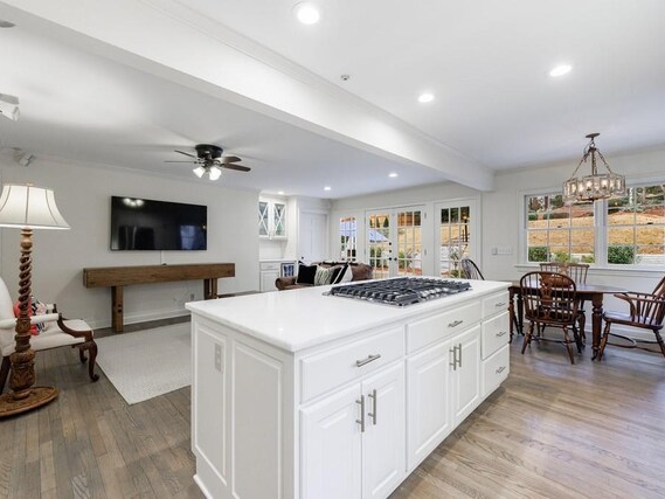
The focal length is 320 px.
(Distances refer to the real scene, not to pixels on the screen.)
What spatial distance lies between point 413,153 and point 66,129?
357 centimetres

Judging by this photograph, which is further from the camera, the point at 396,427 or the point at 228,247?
the point at 228,247

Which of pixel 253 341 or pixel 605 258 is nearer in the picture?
pixel 253 341

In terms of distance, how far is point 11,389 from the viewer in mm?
2436

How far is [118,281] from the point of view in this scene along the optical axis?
435 cm

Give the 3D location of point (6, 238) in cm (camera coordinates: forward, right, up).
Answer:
(396, -408, 13)

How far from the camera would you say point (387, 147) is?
305 centimetres

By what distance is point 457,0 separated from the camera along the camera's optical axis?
63.7 inches

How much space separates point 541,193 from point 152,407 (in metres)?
5.45

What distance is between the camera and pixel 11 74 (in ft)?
7.19

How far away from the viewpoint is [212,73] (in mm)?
1790

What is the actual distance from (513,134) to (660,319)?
2.26m

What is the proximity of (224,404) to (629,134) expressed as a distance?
4690 millimetres

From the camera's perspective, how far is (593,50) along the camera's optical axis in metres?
2.04

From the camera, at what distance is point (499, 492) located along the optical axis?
5.12 ft

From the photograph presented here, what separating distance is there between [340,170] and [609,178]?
3197mm

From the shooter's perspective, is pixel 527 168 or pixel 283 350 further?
pixel 527 168

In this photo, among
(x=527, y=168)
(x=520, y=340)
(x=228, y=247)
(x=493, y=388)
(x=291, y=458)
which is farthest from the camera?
(x=228, y=247)

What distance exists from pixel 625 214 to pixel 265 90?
4794 mm

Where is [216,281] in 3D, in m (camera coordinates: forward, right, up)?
(5.62, -2.04, -0.56)

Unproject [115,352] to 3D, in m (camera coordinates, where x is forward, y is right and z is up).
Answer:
(3.55, -2.43, -1.15)

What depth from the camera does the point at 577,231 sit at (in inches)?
179

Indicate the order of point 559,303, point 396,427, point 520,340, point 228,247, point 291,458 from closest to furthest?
point 291,458 < point 396,427 < point 559,303 < point 520,340 < point 228,247
